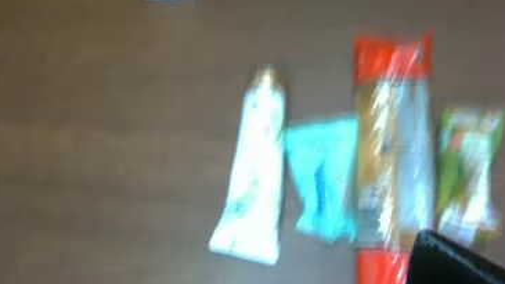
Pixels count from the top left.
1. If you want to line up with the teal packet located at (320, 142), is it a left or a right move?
right
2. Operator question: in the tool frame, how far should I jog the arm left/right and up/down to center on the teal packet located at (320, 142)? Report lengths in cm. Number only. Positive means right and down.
(14.7, 19.4)
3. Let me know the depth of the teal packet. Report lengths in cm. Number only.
51.0
